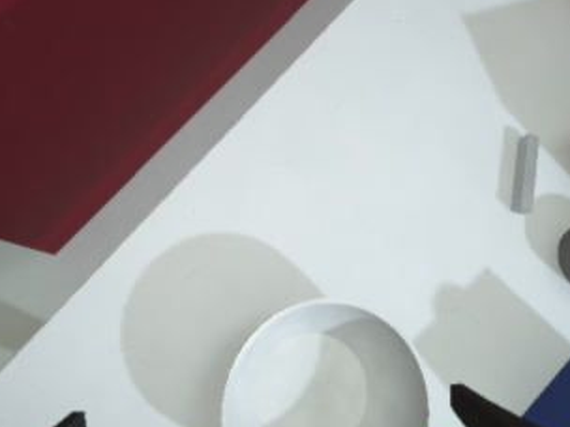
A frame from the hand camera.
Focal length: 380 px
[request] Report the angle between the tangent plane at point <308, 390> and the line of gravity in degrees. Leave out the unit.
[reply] 90
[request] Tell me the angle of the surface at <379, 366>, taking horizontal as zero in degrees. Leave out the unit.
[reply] 50
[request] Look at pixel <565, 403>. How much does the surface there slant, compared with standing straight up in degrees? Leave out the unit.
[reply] 0
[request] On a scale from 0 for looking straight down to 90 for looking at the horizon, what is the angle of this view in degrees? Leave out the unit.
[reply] 17
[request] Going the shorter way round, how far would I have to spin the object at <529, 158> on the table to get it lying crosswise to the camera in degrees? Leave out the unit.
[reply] 77
